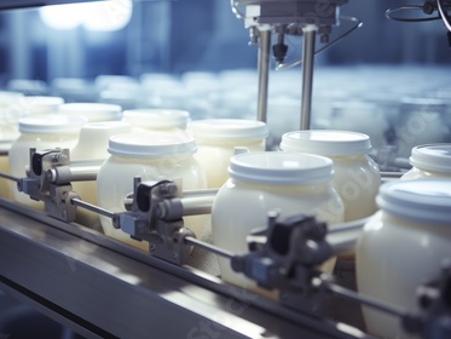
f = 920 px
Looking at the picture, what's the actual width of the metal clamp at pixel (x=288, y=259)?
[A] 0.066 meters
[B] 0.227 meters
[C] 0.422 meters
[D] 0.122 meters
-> [A] 0.066 meters
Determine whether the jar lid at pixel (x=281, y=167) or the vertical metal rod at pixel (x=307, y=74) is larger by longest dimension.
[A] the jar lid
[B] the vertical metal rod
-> [B] the vertical metal rod
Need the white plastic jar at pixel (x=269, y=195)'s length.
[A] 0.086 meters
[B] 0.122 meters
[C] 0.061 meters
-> [B] 0.122 meters
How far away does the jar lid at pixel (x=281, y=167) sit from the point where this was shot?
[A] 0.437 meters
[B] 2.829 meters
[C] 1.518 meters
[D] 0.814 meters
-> [D] 0.814 meters
